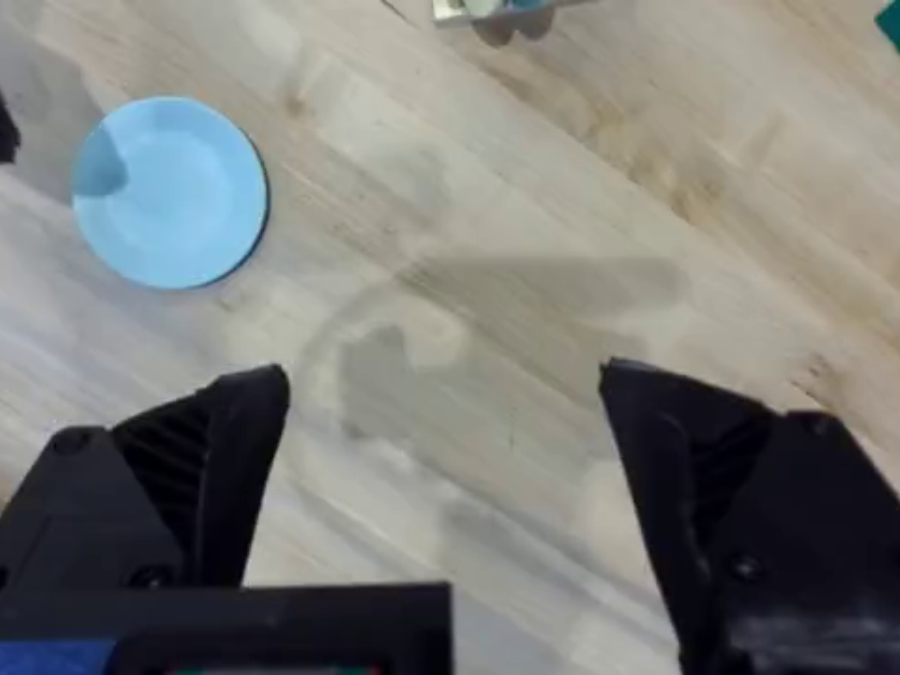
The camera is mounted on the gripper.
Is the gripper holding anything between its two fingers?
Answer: No, nothing
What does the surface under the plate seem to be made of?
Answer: Wood
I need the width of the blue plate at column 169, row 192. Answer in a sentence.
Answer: The width of the blue plate at column 169, row 192 is 11.8 centimeters.
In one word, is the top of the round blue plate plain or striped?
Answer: Plain
